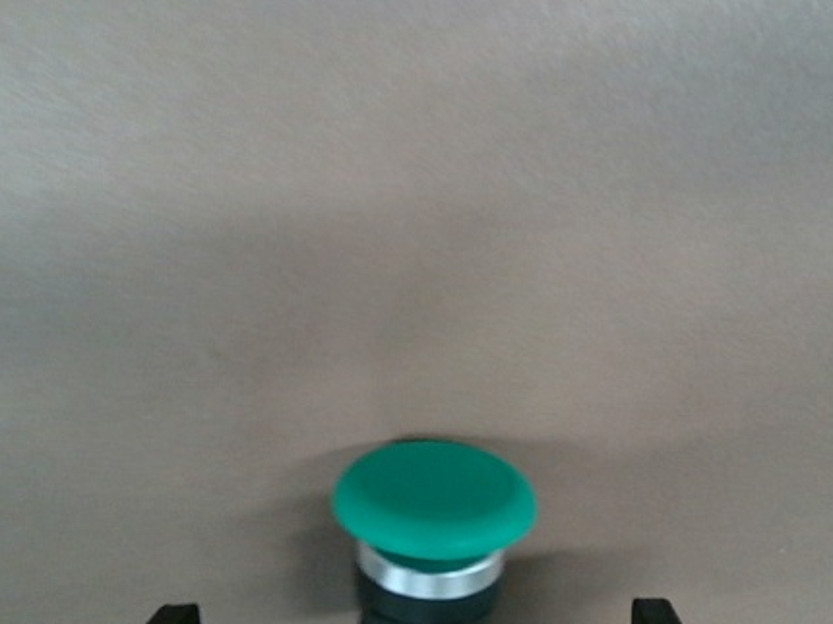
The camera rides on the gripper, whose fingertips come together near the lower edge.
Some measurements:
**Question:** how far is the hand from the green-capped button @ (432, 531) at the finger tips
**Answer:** 0.041 metres

